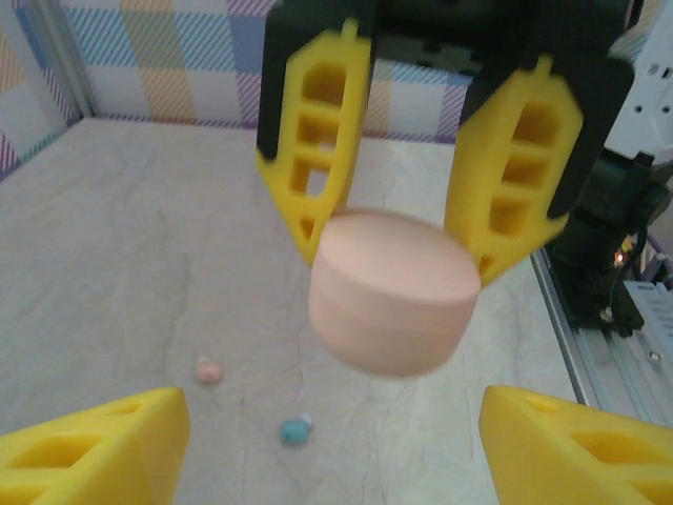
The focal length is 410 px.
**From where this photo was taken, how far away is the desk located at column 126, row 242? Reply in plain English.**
The desk located at column 126, row 242 sits 483 mm from the camera.

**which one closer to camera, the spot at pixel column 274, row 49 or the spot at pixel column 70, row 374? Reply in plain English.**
Of the spot at pixel column 274, row 49 and the spot at pixel column 70, row 374, the camera is closer to the spot at pixel column 274, row 49.

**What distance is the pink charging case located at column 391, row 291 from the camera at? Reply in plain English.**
From the viewpoint of this photo, the pink charging case located at column 391, row 291 is 82 mm away.

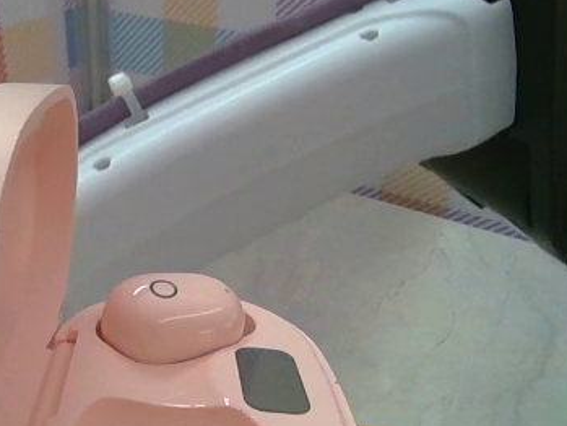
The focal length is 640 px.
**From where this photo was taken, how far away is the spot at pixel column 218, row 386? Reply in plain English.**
The spot at pixel column 218, row 386 sits 80 mm from the camera.

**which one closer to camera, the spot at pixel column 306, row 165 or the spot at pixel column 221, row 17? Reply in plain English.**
Of the spot at pixel column 306, row 165 and the spot at pixel column 221, row 17, the camera is closer to the spot at pixel column 306, row 165.

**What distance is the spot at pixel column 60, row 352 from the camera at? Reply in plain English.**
From the viewpoint of this photo, the spot at pixel column 60, row 352 is 84 mm away.

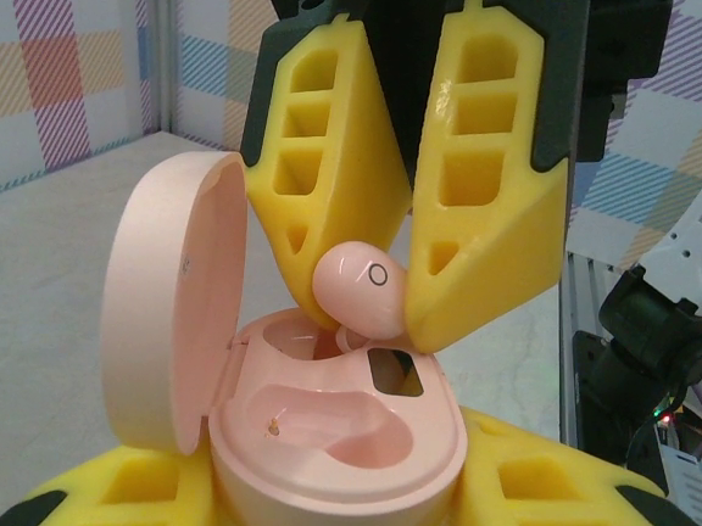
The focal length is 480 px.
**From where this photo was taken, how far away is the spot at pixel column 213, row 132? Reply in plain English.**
The spot at pixel column 213, row 132 sits 879 mm from the camera.

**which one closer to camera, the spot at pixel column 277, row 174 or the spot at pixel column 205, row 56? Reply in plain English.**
Of the spot at pixel column 277, row 174 and the spot at pixel column 205, row 56, the camera is closer to the spot at pixel column 277, row 174.

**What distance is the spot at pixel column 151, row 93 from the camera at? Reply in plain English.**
From the viewpoint of this photo, the spot at pixel column 151, row 93 is 838 mm away.

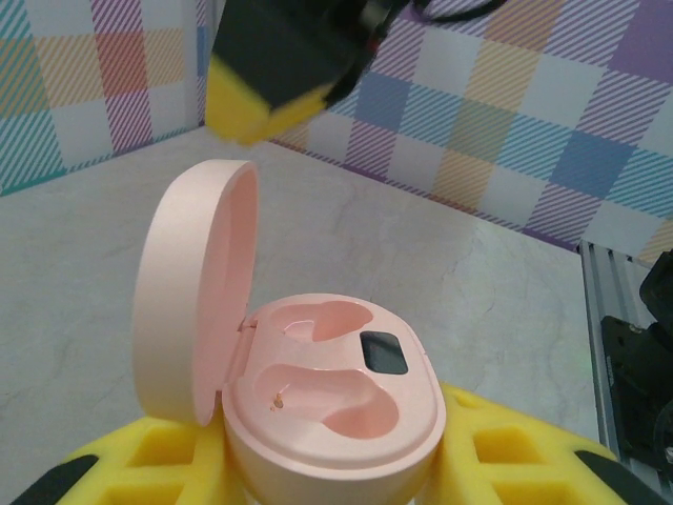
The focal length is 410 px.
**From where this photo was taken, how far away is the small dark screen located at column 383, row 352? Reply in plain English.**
The small dark screen located at column 383, row 352 sits 83 mm from the camera.

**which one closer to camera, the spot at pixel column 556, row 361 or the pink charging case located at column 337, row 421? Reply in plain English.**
Of the spot at pixel column 556, row 361 and the pink charging case located at column 337, row 421, the camera is closer to the pink charging case located at column 337, row 421.

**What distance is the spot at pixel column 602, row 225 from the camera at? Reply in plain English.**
From the viewpoint of this photo, the spot at pixel column 602, row 225 is 666 mm away.

